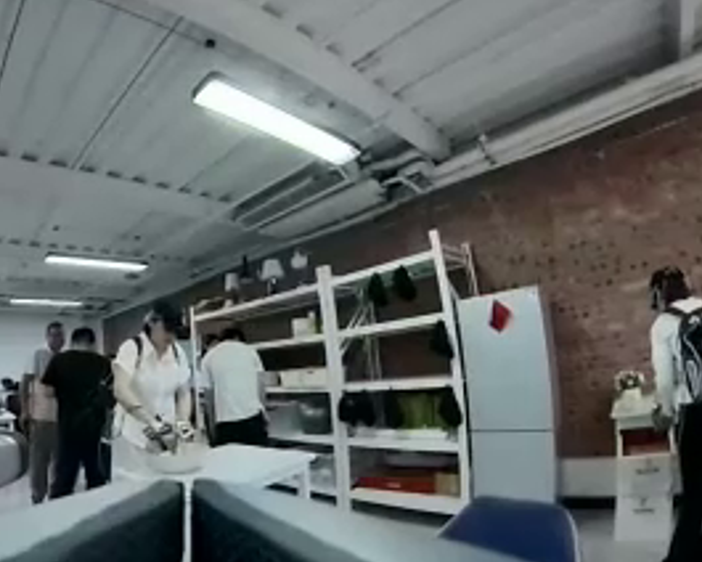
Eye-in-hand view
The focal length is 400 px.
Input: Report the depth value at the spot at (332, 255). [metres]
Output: 4.177 m.
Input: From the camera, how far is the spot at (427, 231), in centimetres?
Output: 362.1 cm.
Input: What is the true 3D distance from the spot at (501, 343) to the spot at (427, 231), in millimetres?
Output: 1304 mm.
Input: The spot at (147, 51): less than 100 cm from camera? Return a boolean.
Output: False
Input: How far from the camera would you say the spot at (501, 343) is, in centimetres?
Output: 263.0 cm.
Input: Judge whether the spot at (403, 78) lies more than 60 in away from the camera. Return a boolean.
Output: True
